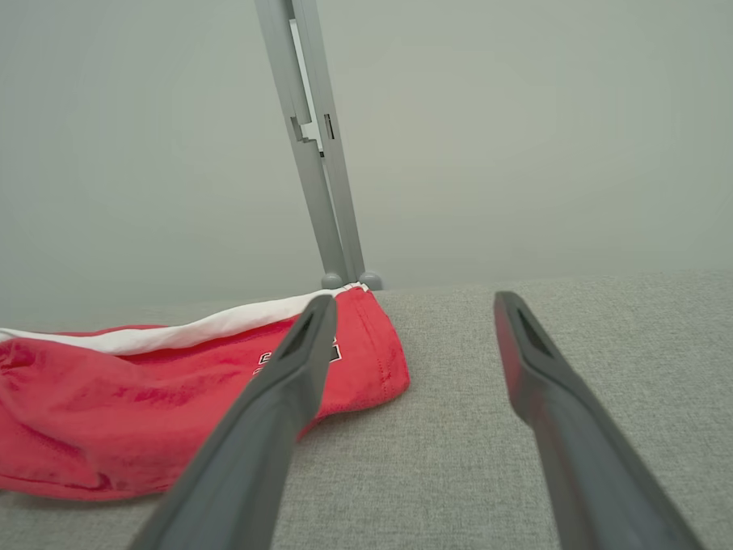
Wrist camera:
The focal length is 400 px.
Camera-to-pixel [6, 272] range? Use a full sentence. The camera is separated from pixel [6, 272] by 85.2 cm.
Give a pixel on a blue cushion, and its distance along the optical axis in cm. This image doesn't seem to have a blue cushion in it.
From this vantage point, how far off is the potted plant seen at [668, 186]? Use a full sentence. There isn't a potted plant in this view.
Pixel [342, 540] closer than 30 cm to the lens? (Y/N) Y.
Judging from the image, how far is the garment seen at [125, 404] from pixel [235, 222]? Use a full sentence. The straight-line distance between the garment seen at [125, 404] and pixel [235, 222] is 49.8 cm.
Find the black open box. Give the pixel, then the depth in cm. I can't see the black open box here.
